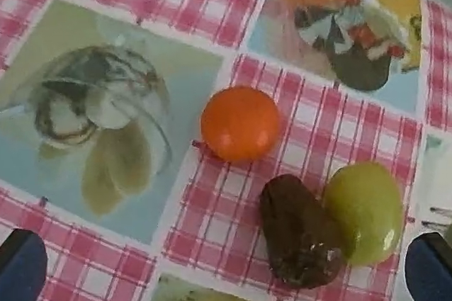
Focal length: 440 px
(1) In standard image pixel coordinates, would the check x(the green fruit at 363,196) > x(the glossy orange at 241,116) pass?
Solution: Yes
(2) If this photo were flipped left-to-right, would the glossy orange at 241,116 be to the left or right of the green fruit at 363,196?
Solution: Right
